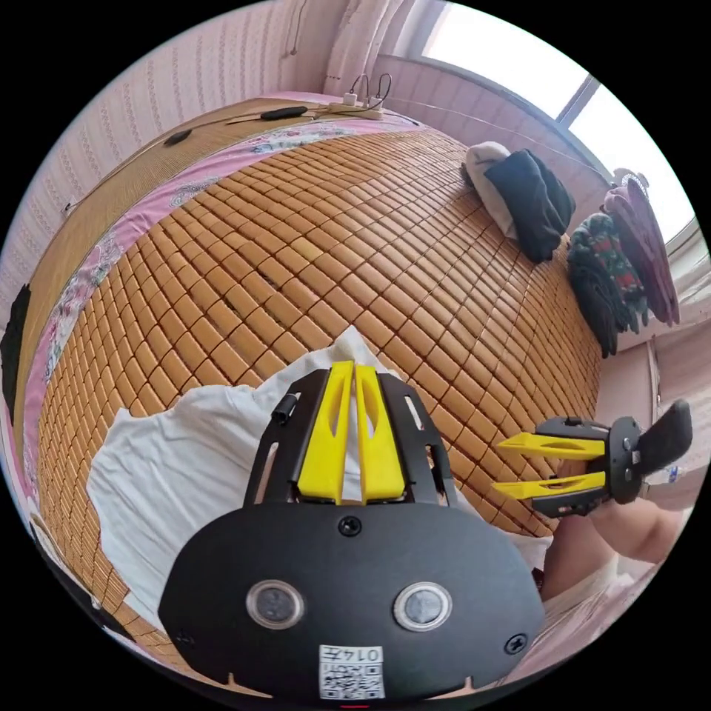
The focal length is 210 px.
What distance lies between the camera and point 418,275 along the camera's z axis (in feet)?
0.724

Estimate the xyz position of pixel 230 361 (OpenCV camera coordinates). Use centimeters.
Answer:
(-11.1, -0.2, 16.4)

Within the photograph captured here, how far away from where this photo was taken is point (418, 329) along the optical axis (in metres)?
0.203

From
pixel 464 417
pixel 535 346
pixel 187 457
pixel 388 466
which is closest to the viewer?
pixel 388 466

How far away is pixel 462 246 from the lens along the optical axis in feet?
0.824

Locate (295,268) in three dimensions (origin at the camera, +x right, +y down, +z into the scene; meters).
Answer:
(-0.063, -0.097, 0.196)

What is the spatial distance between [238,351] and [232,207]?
21.4 cm

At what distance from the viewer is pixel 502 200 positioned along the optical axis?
24.9 centimetres

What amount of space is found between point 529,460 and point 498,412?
89 millimetres

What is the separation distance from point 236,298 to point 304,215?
13.6cm

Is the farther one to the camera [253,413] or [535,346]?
[535,346]

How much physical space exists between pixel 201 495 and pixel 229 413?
9.0cm

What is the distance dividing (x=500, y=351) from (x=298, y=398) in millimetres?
236

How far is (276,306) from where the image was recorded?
0.183m

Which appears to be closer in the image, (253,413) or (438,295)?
(253,413)

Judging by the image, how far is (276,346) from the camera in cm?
17.5

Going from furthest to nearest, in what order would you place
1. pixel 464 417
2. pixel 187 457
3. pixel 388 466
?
pixel 464 417 > pixel 187 457 > pixel 388 466

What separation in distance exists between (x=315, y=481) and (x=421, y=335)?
6.83 inches

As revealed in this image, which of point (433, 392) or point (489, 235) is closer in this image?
point (433, 392)

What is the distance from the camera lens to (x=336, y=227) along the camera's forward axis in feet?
0.716

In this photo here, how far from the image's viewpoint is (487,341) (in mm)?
216

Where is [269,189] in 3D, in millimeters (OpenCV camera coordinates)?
(-126, -248, 221)

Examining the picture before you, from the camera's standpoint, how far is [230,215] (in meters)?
0.201
